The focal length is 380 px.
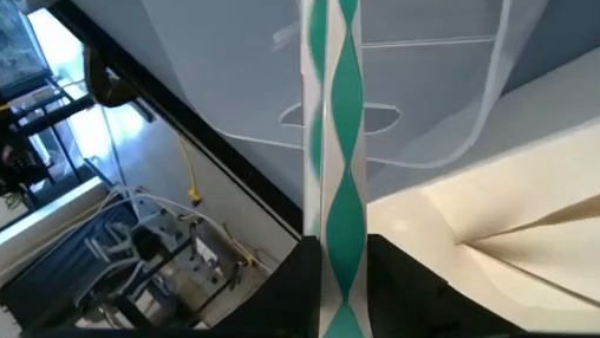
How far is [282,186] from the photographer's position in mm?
339

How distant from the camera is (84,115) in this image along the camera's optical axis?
3556 millimetres

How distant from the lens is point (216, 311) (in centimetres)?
336.9

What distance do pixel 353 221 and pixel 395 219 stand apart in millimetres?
116

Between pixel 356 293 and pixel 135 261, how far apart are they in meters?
3.915

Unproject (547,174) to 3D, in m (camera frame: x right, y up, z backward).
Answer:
(0.111, -0.002, -0.169)

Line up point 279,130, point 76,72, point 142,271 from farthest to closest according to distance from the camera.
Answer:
point 142,271 > point 76,72 > point 279,130

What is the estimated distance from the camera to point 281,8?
0.688 ft

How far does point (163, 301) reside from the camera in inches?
135.86

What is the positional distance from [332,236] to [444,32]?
0.394 feet

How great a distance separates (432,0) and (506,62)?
0.265ft

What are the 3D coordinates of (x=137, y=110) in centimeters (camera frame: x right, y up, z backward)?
(-118.2, 42.4, -280.8)

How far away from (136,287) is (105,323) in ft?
2.059

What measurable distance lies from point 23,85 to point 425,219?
155.84 inches

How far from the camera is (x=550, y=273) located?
195 mm

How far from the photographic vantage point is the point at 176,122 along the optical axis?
0.372m

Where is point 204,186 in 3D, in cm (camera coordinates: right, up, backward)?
(-69.5, -12.7, -280.5)

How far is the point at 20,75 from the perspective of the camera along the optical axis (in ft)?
10.717

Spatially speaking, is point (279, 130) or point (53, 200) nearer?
point (279, 130)

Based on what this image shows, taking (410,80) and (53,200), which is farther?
(53,200)

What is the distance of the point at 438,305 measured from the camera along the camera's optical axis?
65 millimetres

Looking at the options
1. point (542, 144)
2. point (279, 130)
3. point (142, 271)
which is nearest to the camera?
point (542, 144)

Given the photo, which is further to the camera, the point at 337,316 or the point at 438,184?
the point at 438,184
